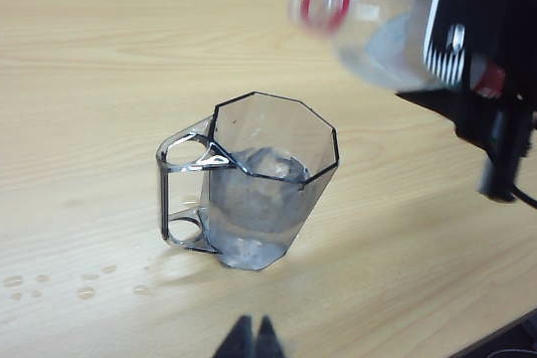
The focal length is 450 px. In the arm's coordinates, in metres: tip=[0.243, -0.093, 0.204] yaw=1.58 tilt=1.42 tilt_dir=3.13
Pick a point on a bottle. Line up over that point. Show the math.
Bottle: pixel (362, 15)
Going straight down, the gripper lands: below the image
Gap right in the image ≈ 0.044 m
Gap up in the image ≈ 0.206 m
Image right, in the arm's axes = (cos(yaw), sin(yaw)) = (cos(1.58), sin(1.58)) = (-0.009, 1.000)
Image up, in the arm's axes = (-sin(yaw), cos(yaw)) = (-1.000, -0.009)
Move = gap right × image right + gap up × image up = 0.044 × (-0.009, 1.000) + 0.206 × (-1.000, -0.009) = (-0.206, 0.042) m
Target = tip + move = (0.243, -0.093) + (-0.206, 0.042) = (0.037, -0.051) m
Length of the move = √((-0.206)² + 0.042²) = 0.210 m
Already lined up (within 0.02 m)? 0.210 ≥ 0.02, so no
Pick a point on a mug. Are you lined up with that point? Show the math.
Mug: pixel (268, 161)
Going straight down, the gripper lands: below the image
Gap right in the image ≈ 0.009 m
Gap up in the image ≈ 0.202 m
Image right, in the arm's axes = (cos(yaw), sin(yaw)) = (cos(1.58), sin(1.58)) = (-0.009, 1.000)
Image up, in the arm's axes = (-sin(yaw), cos(yaw)) = (-1.000, -0.009)
Move = gap right × image right + gap up × image up = 0.009 × (-0.009, 1.000) + 0.202 × (-1.000, -0.009) = (-0.202, 0.007) m
Target = tip + move = (0.243, -0.093) + (-0.202, 0.007) = (0.041, -0.086) m
Length of the move = √((-0.202)² + 0.007²) = 0.202 m
Lined up (within 0.02 m)? 0.202 ≥ 0.02, so no
